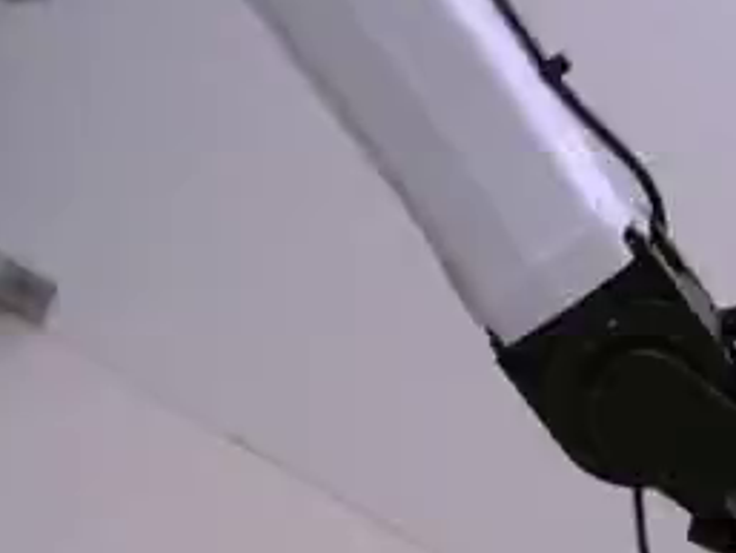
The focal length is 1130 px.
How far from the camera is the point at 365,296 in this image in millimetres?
903

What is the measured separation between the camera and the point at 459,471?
0.937 meters

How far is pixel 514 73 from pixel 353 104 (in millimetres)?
45

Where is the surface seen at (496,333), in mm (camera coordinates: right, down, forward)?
(37, 17, 323)

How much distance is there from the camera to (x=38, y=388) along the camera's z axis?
0.867 m

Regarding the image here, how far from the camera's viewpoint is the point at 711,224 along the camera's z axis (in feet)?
2.803

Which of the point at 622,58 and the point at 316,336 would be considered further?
the point at 316,336

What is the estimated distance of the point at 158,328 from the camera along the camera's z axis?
3.061 ft

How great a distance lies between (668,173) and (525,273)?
566 mm

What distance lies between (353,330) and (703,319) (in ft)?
1.996

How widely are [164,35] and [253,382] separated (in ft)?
0.895

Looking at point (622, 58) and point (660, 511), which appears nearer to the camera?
point (622, 58)

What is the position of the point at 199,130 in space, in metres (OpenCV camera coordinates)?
(-0.124, -0.106, 0.883)

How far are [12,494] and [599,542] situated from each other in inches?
18.93

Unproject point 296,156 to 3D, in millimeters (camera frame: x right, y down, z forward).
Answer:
(-52, -88, 879)

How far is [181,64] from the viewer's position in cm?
87.1

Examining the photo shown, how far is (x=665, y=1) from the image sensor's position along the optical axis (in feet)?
2.666

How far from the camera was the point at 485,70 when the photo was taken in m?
0.312

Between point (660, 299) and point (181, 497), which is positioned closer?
point (660, 299)

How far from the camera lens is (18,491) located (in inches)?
29.61

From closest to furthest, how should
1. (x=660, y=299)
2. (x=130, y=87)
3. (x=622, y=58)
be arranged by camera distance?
(x=660, y=299), (x=622, y=58), (x=130, y=87)

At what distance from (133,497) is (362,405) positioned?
20.8 centimetres

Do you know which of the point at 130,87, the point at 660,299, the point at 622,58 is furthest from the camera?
the point at 130,87
